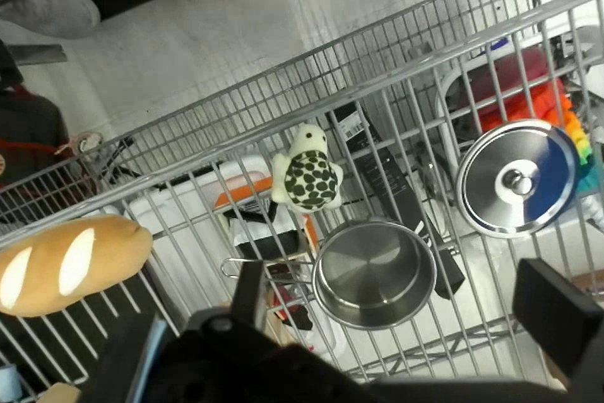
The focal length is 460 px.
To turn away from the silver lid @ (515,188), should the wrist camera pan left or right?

left

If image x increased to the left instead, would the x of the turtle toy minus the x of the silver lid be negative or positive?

positive

